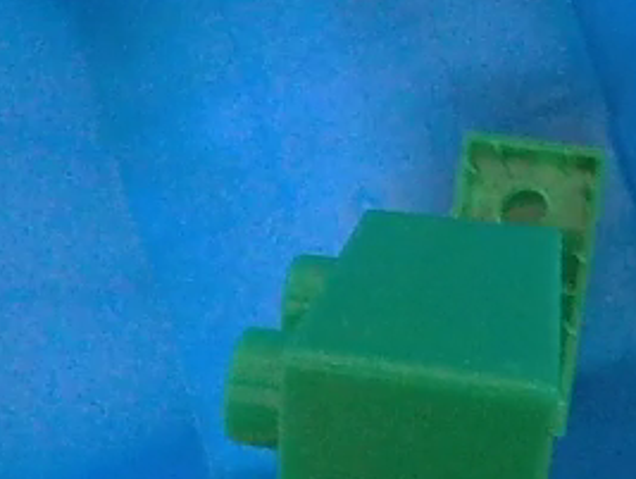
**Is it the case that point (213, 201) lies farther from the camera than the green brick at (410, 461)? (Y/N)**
Y

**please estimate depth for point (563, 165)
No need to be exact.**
roughly 8 inches

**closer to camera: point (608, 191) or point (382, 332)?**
point (382, 332)

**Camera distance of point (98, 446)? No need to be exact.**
roughly 8 inches

